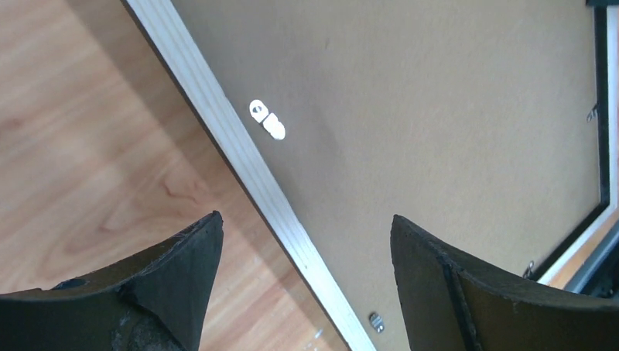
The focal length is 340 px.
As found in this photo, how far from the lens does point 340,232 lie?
0.207m

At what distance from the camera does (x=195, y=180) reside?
0.207 m

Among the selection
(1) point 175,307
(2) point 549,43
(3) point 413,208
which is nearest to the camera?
(1) point 175,307

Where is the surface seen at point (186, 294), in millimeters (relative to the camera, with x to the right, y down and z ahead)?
(-39, 37, 104)

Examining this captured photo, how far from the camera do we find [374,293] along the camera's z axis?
0.236m

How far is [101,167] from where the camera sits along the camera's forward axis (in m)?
0.185

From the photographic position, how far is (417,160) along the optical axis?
226 millimetres

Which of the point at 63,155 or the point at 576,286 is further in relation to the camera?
the point at 576,286

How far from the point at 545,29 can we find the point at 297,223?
24.2 cm

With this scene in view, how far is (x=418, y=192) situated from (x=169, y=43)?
177mm

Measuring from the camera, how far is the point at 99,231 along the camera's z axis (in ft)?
0.618

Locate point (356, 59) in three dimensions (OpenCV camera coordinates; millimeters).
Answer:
(27, -68, 196)

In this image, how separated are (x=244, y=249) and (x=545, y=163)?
0.272 meters

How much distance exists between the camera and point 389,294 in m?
0.245

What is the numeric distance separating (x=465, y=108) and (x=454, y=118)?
0.038 ft

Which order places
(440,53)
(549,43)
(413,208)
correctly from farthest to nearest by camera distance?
(549,43) > (413,208) > (440,53)

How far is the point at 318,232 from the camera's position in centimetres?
19.8

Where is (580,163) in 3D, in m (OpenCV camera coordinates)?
(0.266, -0.012, 0.326)

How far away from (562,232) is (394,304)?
0.222 meters

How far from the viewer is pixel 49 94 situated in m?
0.171

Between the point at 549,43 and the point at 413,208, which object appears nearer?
the point at 413,208

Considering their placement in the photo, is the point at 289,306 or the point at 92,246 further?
the point at 289,306

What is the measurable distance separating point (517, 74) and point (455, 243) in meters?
0.137
